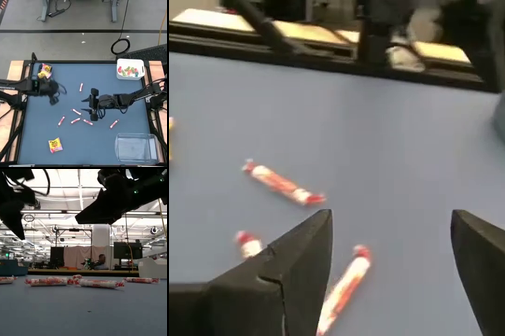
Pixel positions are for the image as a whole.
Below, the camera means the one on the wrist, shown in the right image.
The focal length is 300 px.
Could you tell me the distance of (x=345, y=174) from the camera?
12.55 inches

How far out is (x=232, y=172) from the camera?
309mm

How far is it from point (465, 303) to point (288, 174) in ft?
0.65

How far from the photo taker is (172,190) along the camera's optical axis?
28.6cm

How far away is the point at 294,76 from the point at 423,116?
0.652 feet

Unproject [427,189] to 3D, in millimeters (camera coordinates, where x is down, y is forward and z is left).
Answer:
(22, 314, -96)

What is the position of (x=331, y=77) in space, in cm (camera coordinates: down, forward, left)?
(-13.7, 46.4, 0.8)

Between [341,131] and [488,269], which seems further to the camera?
[341,131]

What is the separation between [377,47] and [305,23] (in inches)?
8.70

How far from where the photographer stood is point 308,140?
35.3 cm

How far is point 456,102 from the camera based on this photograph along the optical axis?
45.2 centimetres

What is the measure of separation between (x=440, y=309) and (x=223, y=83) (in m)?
0.38

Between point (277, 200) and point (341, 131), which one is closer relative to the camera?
point (277, 200)

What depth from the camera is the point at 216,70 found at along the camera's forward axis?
1.466 ft

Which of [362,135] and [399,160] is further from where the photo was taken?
[362,135]

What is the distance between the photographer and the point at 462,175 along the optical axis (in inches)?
13.12

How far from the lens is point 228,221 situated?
26.7 cm
